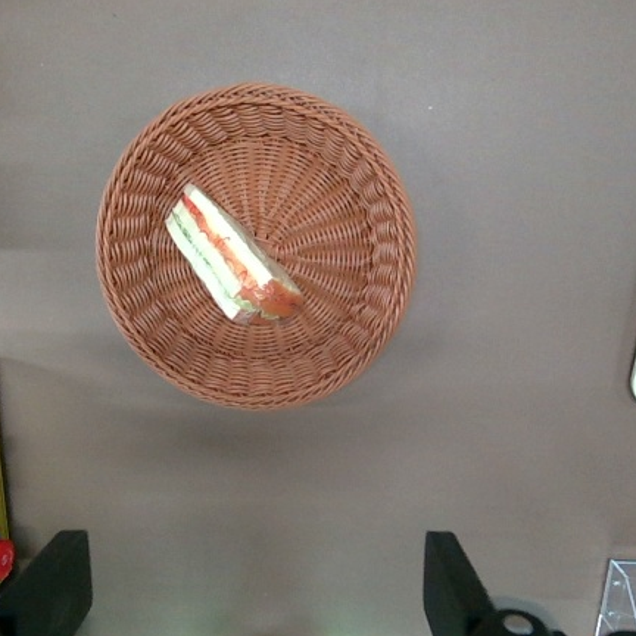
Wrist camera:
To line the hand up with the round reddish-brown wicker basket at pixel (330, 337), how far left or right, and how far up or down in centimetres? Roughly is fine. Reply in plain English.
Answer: Needs 4 centimetres right and 0 centimetres up to point at the round reddish-brown wicker basket at pixel (330, 337).
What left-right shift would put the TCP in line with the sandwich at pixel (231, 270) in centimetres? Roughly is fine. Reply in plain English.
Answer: Roughly 5 centimetres left.
